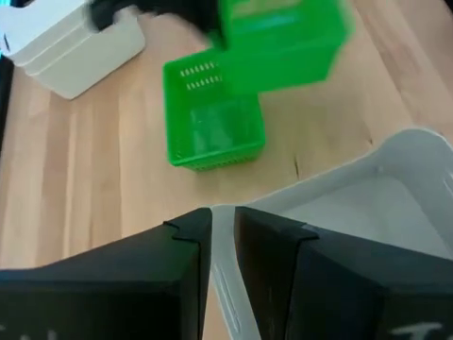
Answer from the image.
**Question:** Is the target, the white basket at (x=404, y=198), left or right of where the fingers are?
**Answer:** right

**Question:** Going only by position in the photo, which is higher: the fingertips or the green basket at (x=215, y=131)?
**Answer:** the green basket at (x=215, y=131)

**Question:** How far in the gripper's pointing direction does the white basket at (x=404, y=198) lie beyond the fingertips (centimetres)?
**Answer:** approximately 17.6 centimetres

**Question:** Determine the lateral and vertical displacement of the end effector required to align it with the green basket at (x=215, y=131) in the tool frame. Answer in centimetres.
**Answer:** 1.9 centimetres right; 3.0 centimetres down

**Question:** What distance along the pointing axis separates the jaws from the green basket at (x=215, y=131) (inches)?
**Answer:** approximately 11.6 inches

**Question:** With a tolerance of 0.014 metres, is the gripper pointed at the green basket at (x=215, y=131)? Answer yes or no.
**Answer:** no

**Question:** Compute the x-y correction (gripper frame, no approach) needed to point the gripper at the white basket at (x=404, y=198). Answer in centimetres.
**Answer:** 19.8 centimetres right; 7.1 centimetres down

